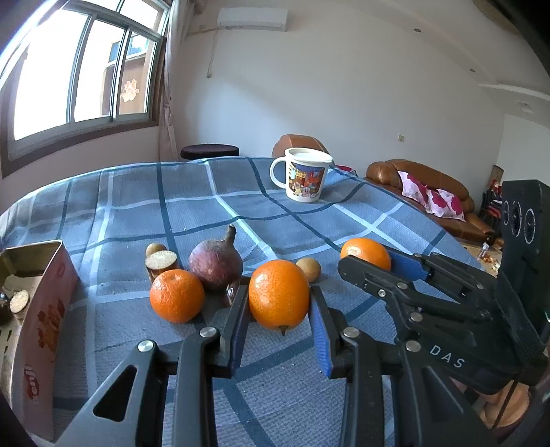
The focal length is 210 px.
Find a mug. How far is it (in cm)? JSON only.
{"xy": [306, 165], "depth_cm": 38.1}
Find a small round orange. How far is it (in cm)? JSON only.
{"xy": [176, 295], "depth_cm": 14.2}
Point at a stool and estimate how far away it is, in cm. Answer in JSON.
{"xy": [195, 151], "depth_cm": 185.3}
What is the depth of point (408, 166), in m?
2.194
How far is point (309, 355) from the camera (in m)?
0.147
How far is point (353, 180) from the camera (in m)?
0.455
